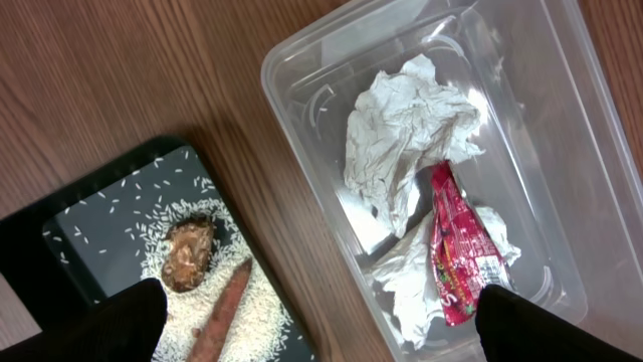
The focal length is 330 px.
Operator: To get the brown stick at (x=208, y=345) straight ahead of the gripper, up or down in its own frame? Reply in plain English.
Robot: In the gripper's frame, the vertical direction toward the brown stick at (x=208, y=345) is down.
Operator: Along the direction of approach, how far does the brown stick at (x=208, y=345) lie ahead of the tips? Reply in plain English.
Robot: The brown stick at (x=208, y=345) lies ahead of the gripper tips, along the gripper axis, by 12.3cm.
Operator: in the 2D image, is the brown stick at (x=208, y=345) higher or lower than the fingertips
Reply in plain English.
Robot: The brown stick at (x=208, y=345) is lower in the 2D image.
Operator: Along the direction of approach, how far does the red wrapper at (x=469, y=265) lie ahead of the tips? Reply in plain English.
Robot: The red wrapper at (x=469, y=265) lies ahead of the gripper tips, along the gripper axis, by 14.4cm.
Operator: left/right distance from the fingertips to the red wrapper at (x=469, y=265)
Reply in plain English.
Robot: To line the gripper up with the red wrapper at (x=469, y=265), it needs to move 12.4cm to the right.
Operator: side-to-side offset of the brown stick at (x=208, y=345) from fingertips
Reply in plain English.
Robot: With respect to the gripper tips, the lateral displacement of the brown stick at (x=208, y=345) is 10.1cm to the left.
